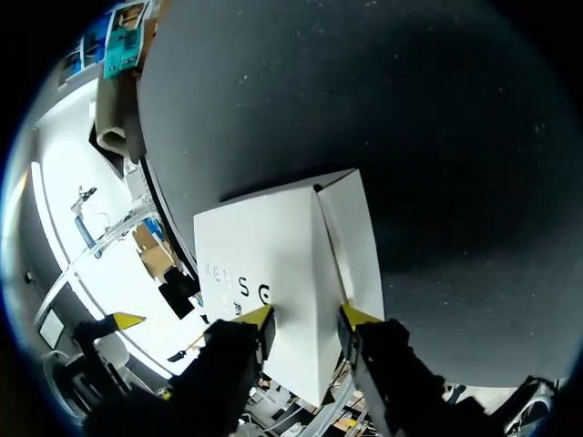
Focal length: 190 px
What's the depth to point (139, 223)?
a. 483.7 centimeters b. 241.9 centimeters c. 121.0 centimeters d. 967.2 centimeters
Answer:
c
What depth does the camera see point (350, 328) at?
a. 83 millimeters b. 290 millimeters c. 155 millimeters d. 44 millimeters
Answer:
a
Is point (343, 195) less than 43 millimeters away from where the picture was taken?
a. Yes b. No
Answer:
b
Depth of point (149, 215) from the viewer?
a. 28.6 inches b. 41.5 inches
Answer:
b
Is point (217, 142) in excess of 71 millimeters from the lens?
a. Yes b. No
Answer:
a
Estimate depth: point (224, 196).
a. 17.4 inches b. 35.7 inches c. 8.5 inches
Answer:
c
